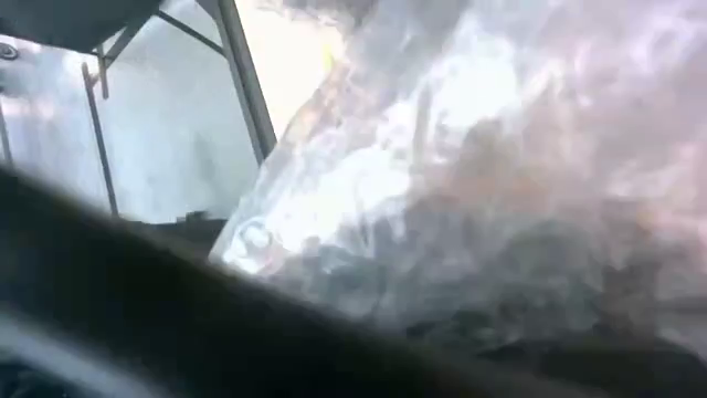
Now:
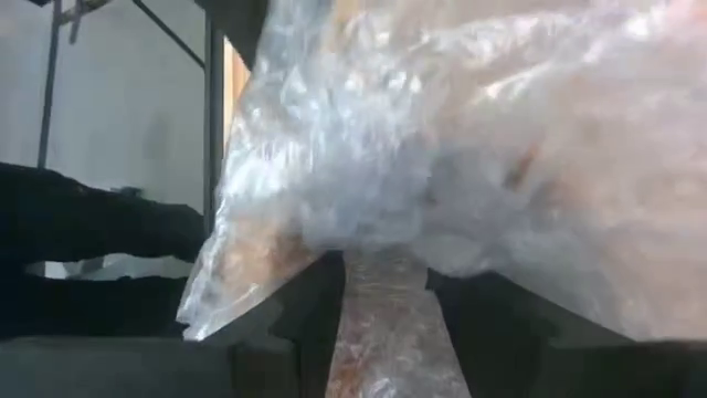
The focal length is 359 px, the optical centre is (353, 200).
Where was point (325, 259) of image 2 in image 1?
on the gripper
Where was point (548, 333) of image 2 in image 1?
on the gripper
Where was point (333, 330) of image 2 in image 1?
on the gripper
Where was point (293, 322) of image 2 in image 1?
on the gripper
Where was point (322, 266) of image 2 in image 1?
on the gripper
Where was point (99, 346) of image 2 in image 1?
on the gripper
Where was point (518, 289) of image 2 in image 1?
on the gripper
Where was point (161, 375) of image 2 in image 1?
on the gripper
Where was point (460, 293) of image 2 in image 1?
on the gripper
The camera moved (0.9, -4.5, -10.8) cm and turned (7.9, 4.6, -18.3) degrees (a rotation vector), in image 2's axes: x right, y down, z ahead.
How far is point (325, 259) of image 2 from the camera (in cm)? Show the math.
Same point in image 1: it moves with the camera, so can't triangulate
Depth by eye ≈ 9.4 cm
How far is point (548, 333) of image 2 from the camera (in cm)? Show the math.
Same point in image 1: it moves with the camera, so can't triangulate
Depth by eye ≈ 5.8 cm
